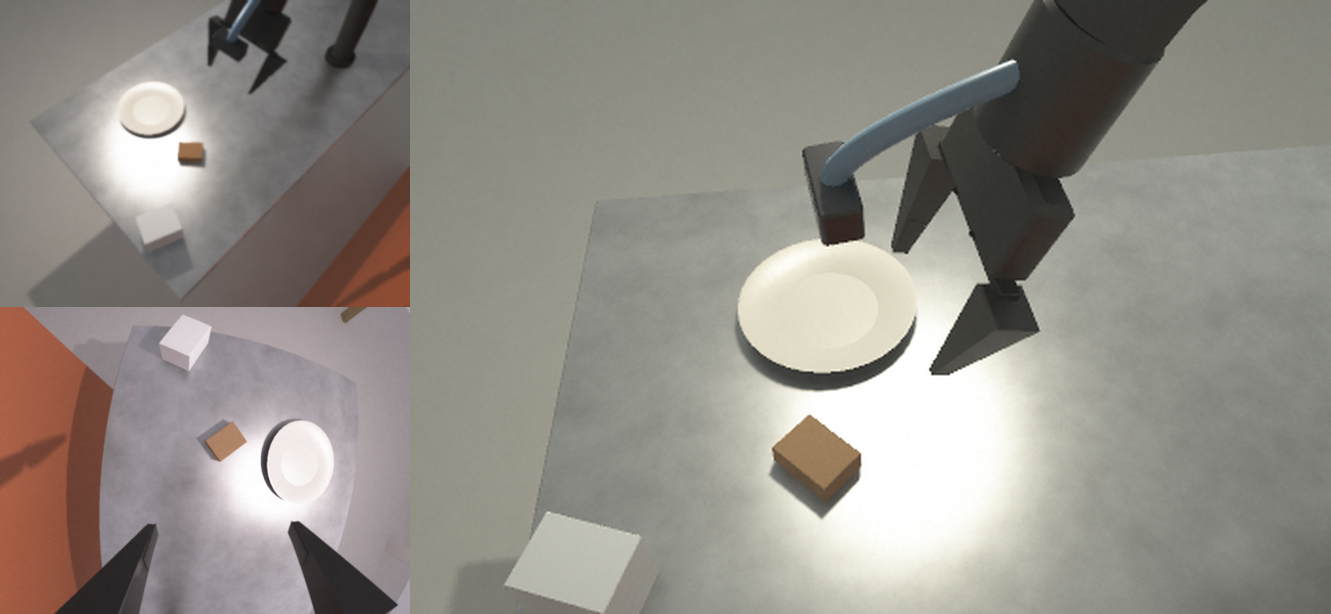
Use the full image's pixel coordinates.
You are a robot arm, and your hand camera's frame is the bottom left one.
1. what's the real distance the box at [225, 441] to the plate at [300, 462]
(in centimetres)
Approx. 18.0 centimeters.
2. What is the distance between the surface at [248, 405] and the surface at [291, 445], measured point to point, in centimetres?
Approx. 12.5 centimeters.
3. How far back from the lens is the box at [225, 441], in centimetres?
Approx. 34.4 centimeters.
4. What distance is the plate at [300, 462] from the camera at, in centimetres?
Approx. 38.0 centimeters.
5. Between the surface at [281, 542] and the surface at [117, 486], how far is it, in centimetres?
Approx. 38.0 centimeters.
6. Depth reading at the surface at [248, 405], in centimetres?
Approx. 36.8 centimeters.
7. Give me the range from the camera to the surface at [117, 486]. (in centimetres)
Approx. 34.8 centimeters.
